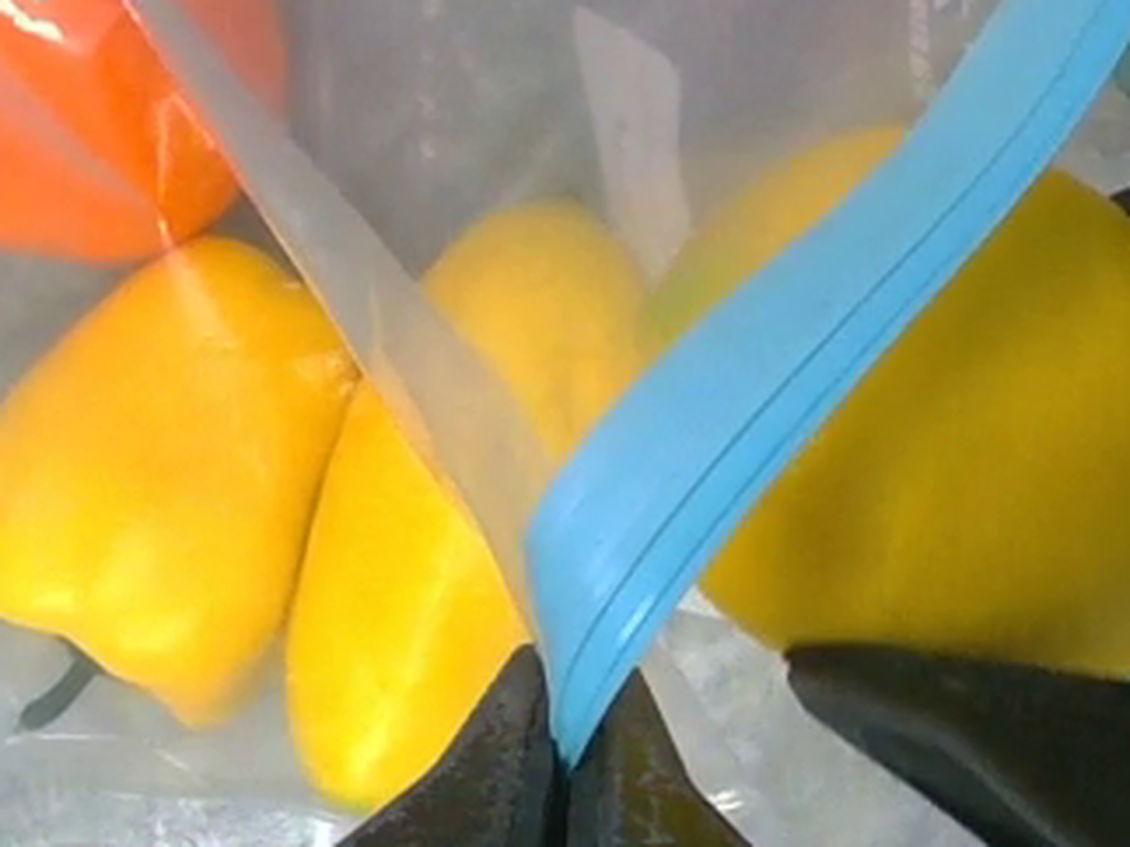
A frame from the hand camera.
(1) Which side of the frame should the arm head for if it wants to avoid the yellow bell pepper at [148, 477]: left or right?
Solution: Right
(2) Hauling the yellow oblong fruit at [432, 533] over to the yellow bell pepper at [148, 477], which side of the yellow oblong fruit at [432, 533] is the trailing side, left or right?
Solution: Right
